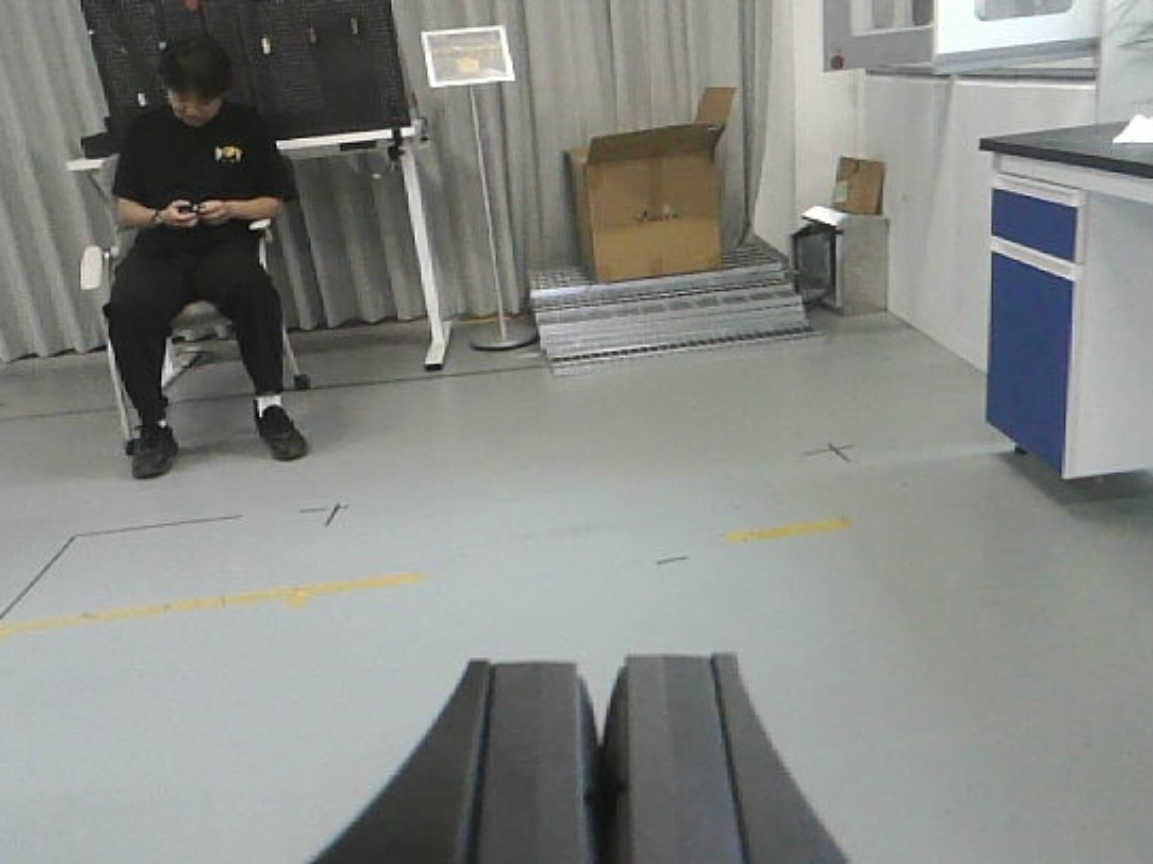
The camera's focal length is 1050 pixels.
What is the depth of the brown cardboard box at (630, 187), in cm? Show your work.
Actual span ≈ 54.1 cm
Opposite edges: (575, 194), (719, 177)
Span in pixels = √((719 - 575)² + (194 - 177)²) = 145 px
Depth = focal length · actual span / span in pixels = 1050 · 54.1 / 145 = 391.8 cm
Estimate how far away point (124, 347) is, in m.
2.983
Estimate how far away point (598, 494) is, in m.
2.630
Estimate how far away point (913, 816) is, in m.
1.468
